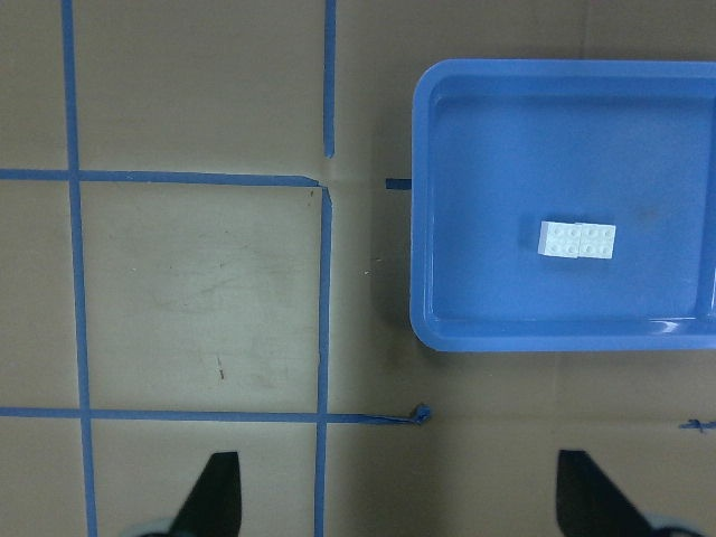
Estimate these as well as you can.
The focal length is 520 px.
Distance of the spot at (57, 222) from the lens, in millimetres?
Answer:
Roughly 501 millimetres
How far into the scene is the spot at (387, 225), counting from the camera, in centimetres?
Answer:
Roughly 50.7 centimetres
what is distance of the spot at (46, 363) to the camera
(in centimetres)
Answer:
Roughly 52.1 centimetres
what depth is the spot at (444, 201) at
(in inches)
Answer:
Roughly 19.8 inches
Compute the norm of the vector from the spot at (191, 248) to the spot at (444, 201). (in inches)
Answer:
Roughly 9.9 inches
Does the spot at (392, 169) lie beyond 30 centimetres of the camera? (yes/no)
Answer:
Yes
